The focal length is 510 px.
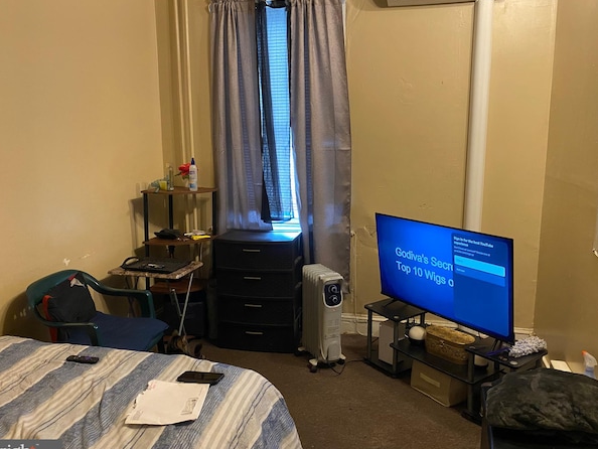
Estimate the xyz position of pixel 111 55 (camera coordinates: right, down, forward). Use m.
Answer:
(-1.23, -1.10, 3.36)

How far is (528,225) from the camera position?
341 centimetres

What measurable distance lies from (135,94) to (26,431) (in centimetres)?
255

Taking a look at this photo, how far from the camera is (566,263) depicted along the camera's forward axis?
2.69 metres

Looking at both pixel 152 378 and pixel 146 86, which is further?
pixel 146 86

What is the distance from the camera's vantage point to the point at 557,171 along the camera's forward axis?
117 inches

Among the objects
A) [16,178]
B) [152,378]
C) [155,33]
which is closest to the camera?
[152,378]

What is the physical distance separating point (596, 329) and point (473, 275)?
0.70 meters

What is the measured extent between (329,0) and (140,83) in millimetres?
1450

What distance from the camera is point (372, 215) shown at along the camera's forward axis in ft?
12.2

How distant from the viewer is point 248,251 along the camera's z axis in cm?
345

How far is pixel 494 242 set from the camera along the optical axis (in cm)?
258

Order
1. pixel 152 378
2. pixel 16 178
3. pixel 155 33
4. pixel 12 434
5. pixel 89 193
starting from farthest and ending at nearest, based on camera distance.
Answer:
pixel 155 33
pixel 89 193
pixel 16 178
pixel 152 378
pixel 12 434

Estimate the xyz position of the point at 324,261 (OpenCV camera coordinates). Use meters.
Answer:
(0.19, 0.26, 3.69)

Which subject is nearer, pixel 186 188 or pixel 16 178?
pixel 16 178

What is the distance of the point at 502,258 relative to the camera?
2560 millimetres

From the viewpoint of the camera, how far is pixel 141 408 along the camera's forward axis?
173 cm

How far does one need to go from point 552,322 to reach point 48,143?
3.02 m

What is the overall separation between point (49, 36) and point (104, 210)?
3.55 feet

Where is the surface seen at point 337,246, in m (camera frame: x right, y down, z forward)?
(0.28, 0.16, 3.69)

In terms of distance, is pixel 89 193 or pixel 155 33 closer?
pixel 89 193

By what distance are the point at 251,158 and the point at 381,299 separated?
1.42 meters

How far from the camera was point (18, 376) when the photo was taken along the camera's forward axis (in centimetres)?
203
